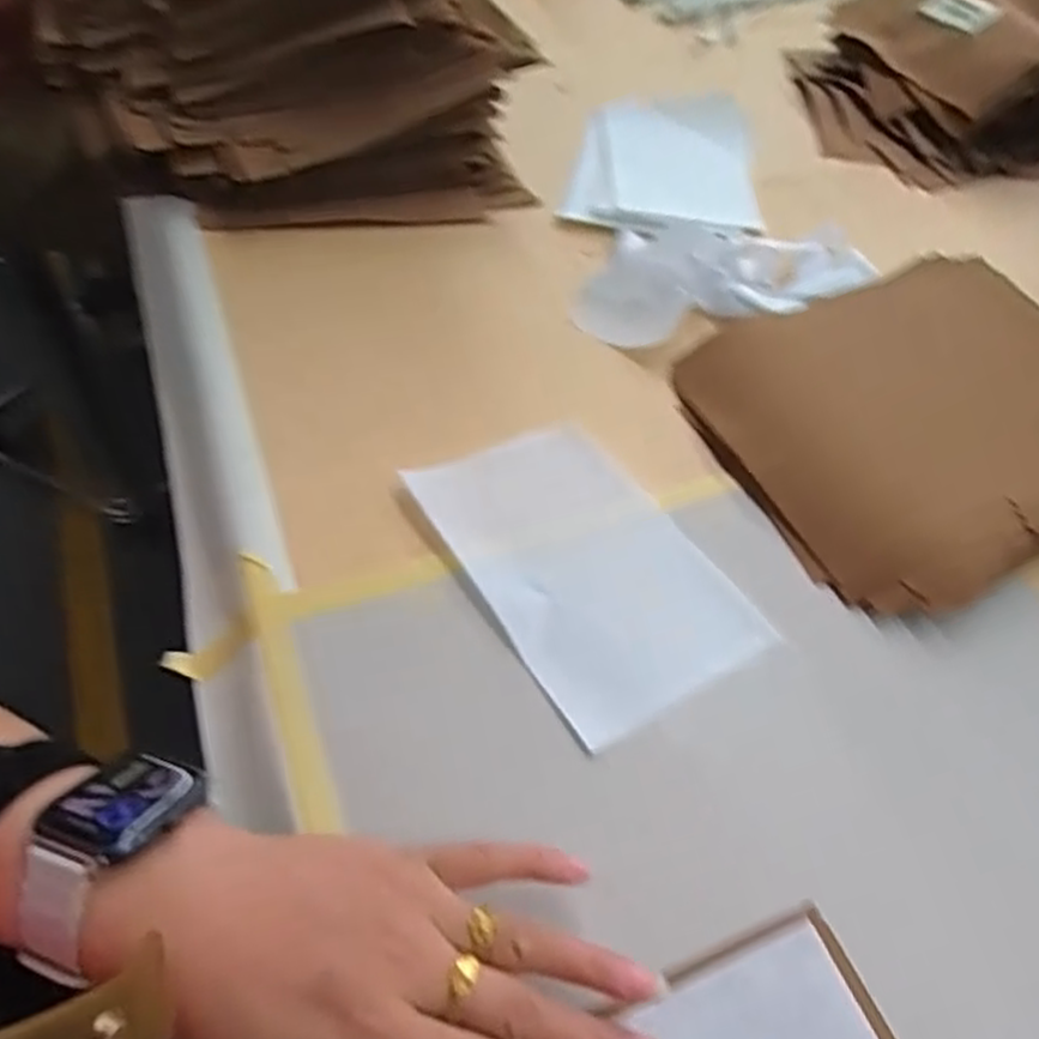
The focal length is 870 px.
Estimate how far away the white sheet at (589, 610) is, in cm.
43.7
